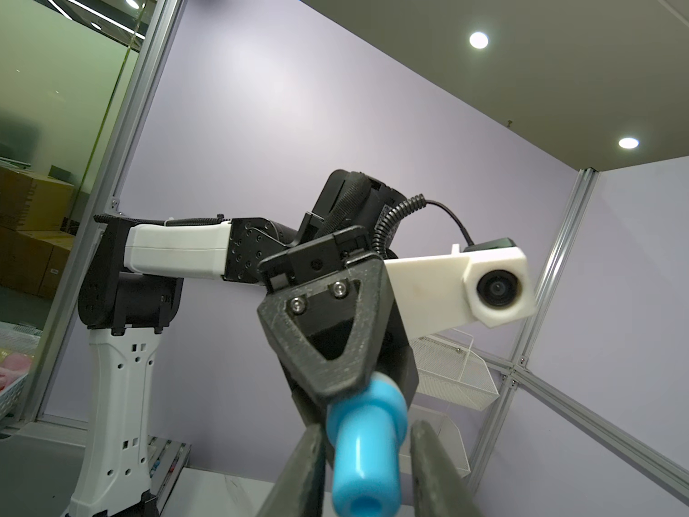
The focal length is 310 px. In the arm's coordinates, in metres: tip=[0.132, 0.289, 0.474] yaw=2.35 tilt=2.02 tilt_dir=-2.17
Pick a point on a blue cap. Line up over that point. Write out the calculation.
Blue cap: pixel (366, 424)
Going straight down, the gripper lands at: (367, 439)
Gap right in the image ≈ -0.003 m
Gap up in the image ≈ -0.011 m, after correcting for the viewing angle (in raw pixels, the point is above the landing spot)
Image right, in the arm's axes = (cos(yaw), sin(yaw)) = (cos(2.35), sin(2.35)) = (-0.703, 0.711)
Image up, in the arm's axes = (-sin(yaw), cos(yaw)) = (-0.711, -0.703)
Move = gap right × image right + gap up × image up = -0.003 × (-0.703, 0.711) + (-0.011) × (-0.711, -0.703) = (0.010, 0.006) m
Target = tip + move = (0.132, 0.289) + (0.010, 0.006) = (0.142, 0.295) m
Distance to move = √(0.010² + 0.006²) = 0.012 m
Lined up already (within 0.02 m)? 0.012 < 0.02, so yes
